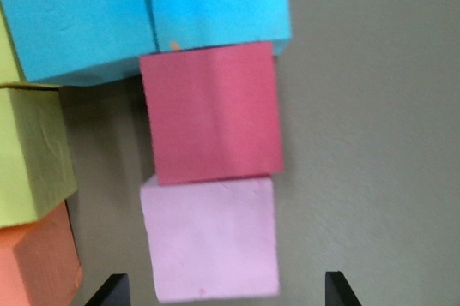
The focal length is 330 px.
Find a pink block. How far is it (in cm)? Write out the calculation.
Pixel: (208, 236)
Opposite edges: (148, 240), (274, 232)
Apparent size = sqrt((274 - 148)^2 + (240 - 232)^2) = 126 px
Actual size: about 6.2 cm
Distance from the camera = focal length * actual size / apparent size = 330 * 6.2 / 126 = 16.2 cm
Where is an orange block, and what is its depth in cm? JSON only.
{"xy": [26, 278], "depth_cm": 16.4}
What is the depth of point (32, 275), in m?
0.169
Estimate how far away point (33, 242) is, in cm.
17.5
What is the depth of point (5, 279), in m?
0.159
